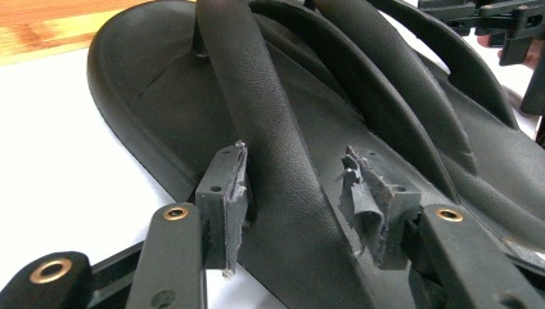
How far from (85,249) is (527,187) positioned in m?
0.24

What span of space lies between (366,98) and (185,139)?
0.11 meters

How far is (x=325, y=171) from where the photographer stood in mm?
149

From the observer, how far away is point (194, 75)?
0.17 metres

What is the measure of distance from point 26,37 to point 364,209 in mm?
200

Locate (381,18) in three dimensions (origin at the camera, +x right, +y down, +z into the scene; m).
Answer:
(0.067, -0.084, 0.171)

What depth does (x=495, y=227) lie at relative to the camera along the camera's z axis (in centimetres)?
15.2

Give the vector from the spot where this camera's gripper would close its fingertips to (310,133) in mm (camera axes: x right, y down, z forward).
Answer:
(13, -20, 53)

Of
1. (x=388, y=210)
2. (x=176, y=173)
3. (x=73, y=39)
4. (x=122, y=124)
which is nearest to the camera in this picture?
(x=388, y=210)

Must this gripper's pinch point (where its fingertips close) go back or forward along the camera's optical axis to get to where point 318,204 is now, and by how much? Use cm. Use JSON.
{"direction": "back", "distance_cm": 3.0}

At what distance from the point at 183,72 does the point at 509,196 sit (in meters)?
0.21

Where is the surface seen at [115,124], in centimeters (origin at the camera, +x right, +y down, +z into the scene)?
(-7.9, -1.5, 13.9)

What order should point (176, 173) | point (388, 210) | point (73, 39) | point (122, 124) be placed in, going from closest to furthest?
point (388, 210) → point (176, 173) → point (122, 124) → point (73, 39)

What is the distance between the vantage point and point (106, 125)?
14.7cm

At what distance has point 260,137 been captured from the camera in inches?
3.54

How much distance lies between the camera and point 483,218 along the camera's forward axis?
0.15 metres

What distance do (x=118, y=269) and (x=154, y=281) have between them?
0.02 meters

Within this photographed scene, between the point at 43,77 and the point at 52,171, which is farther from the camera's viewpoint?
the point at 43,77

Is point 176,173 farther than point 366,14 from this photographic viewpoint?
No

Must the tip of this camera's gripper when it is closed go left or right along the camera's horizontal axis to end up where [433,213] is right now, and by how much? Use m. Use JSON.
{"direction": "right", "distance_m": 0.029}

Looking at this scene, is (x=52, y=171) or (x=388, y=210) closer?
(x=388, y=210)

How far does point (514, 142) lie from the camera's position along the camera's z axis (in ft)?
0.64

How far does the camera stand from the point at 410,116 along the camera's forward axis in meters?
0.15

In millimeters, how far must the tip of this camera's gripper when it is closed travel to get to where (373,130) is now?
81

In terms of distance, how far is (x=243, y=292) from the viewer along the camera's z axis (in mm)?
115

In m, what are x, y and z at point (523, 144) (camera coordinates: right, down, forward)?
(0.176, -0.007, 0.194)

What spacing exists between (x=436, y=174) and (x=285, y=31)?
13.9cm
